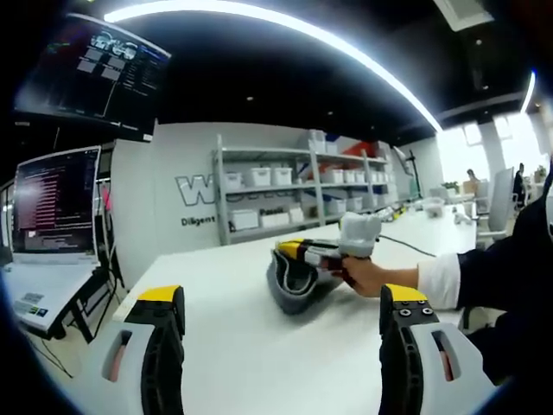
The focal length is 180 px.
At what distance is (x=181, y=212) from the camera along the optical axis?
250.5cm

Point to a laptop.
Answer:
(52,225)

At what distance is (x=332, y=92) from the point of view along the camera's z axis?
265.5cm

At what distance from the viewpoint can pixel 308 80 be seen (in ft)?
7.681

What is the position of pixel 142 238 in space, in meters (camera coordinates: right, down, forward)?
(-2.026, 0.479, 2.093)

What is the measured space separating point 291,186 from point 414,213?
68.92 inches

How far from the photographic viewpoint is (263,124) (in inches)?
133.24

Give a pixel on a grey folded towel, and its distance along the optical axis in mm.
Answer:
(294, 278), 360 mm

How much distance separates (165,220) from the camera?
7.741 feet

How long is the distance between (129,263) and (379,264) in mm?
2964

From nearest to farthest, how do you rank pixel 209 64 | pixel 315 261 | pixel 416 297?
pixel 416 297, pixel 315 261, pixel 209 64

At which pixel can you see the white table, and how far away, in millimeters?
[260,354], 191 millimeters

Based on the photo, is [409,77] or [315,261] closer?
[315,261]

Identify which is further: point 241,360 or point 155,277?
point 155,277

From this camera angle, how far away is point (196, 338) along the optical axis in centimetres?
22.1

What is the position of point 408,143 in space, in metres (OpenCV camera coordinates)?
(4.765, -2.320, 5.271)

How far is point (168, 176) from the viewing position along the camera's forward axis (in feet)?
7.998

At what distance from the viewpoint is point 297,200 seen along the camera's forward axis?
3491 mm

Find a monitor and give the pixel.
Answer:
(91, 78)

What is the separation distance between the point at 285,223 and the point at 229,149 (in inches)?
54.91

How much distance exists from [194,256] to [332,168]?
3685mm
